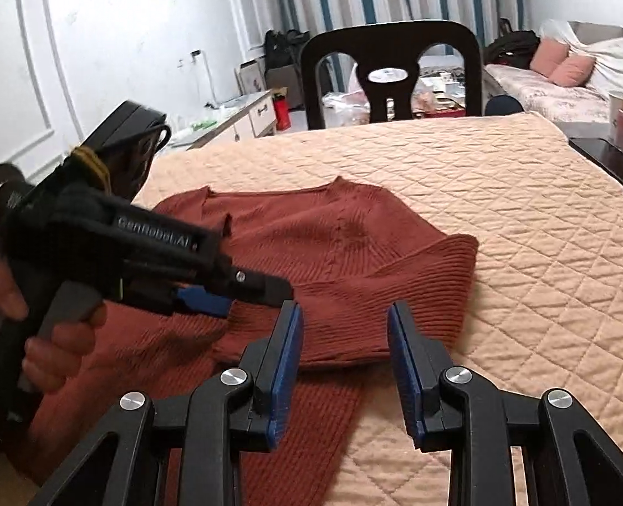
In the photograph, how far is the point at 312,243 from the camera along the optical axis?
0.971 feet

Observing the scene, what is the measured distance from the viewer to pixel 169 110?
6.946ft

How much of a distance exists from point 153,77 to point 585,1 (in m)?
3.45

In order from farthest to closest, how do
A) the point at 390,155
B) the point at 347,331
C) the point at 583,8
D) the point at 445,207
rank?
the point at 583,8 → the point at 390,155 → the point at 445,207 → the point at 347,331

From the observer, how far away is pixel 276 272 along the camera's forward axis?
0.28m

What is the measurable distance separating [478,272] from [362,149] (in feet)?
0.95

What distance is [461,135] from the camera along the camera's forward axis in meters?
0.44

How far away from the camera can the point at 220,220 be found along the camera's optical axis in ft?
1.09

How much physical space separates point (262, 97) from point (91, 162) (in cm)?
293.7

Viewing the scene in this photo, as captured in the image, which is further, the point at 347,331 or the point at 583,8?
the point at 583,8

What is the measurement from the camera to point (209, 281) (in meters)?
0.17

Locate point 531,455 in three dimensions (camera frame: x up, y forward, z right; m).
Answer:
(-0.052, 0.060, 0.052)

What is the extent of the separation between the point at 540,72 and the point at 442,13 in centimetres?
159.3

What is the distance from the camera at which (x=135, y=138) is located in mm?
162

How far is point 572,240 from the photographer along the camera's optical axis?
22.6 centimetres

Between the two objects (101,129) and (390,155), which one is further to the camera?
(390,155)

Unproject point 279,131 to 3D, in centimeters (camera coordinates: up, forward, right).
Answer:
(117.2, 315.6, -32.3)

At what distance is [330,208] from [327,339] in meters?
0.16

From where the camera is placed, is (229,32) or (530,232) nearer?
(530,232)

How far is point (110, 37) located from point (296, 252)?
6.978ft

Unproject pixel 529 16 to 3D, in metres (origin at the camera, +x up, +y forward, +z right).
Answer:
(2.734, 2.645, 2.495)

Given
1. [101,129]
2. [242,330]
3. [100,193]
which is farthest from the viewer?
[242,330]

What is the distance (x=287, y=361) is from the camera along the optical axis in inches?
3.61
